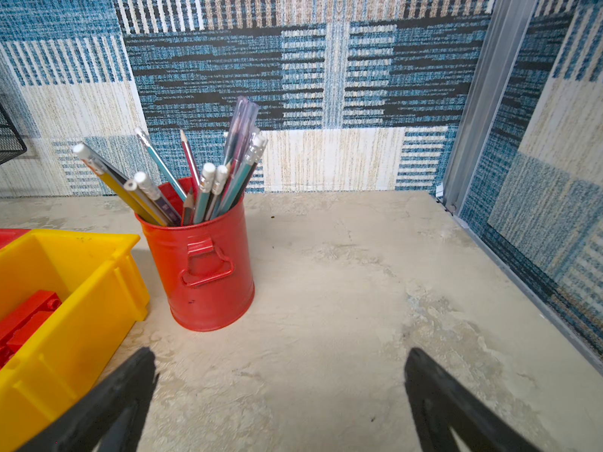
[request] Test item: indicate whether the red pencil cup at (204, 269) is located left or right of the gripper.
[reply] left
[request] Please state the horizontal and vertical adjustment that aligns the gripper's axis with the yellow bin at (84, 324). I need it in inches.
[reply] 5.7 to the left, 2.5 down
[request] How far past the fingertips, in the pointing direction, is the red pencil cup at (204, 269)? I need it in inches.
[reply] 4.3
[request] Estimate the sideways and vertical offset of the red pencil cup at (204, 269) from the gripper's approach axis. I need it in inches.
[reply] 2.4 to the left, 1.5 down
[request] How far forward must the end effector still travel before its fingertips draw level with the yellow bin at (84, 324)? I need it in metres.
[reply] 0.078
